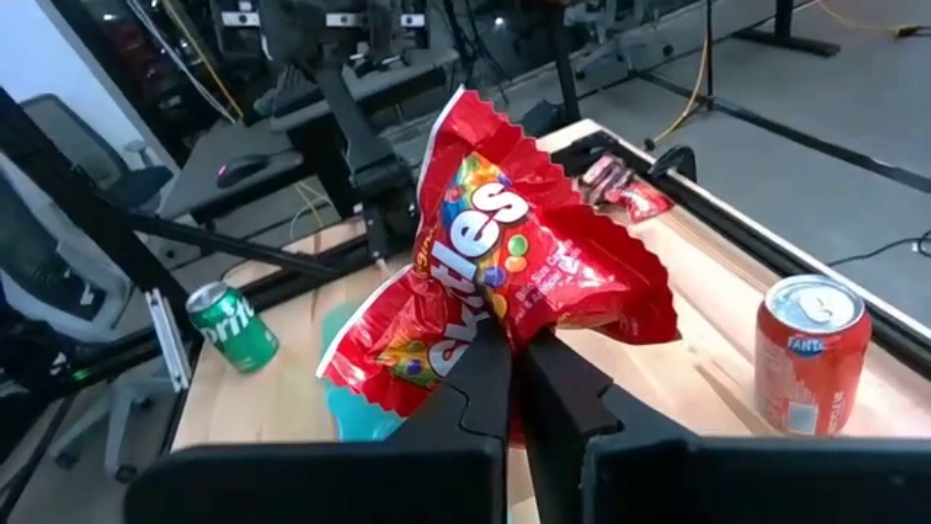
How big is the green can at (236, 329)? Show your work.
True size: about 12.9 cm
Endpoints: (198, 289), (268, 362)
Apparent size = sqrt((268 - 198)^2 + (362 - 289)^2) = 101 px
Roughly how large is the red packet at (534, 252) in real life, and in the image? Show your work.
True size: about 6.6 cm
Endpoints: (422, 165), (650, 343)
Apparent size = sqrt((650 - 422)^2 + (343 - 165)^2) = 289 px
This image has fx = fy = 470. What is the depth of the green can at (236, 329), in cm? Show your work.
Distance = focal length * true size / apparent size = 470 * 12.9 / 101 = 60.0 cm
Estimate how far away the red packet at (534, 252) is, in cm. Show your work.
Distance = focal length * true size / apparent size = 470 * 6.6 / 289 = 10.7 cm
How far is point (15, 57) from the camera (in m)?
2.671
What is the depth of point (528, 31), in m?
3.471
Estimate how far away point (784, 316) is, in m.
0.319
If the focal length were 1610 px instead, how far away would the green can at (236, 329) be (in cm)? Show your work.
Distance = focal length * true size / apparent size = 1610 * 12.9 / 101 = 205.6 cm
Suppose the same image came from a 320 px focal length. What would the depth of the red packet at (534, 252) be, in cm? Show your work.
Distance = focal length * true size / apparent size = 320 * 6.6 / 289 = 7.3 cm
